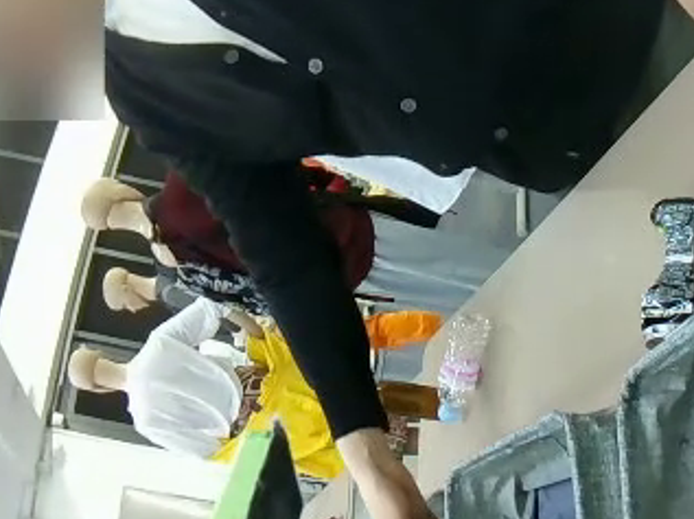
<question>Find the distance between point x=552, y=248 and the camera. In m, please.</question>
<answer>Roughly 0.957 m.</answer>
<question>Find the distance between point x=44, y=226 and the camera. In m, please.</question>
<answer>Roughly 6.700 m.</answer>
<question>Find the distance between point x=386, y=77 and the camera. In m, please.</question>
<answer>Roughly 0.805 m.</answer>
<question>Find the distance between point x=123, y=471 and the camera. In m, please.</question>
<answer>Roughly 5.735 m.</answer>
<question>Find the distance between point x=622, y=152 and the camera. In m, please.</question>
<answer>Roughly 0.804 m.</answer>
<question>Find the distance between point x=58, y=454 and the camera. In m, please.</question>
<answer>Roughly 5.678 m.</answer>
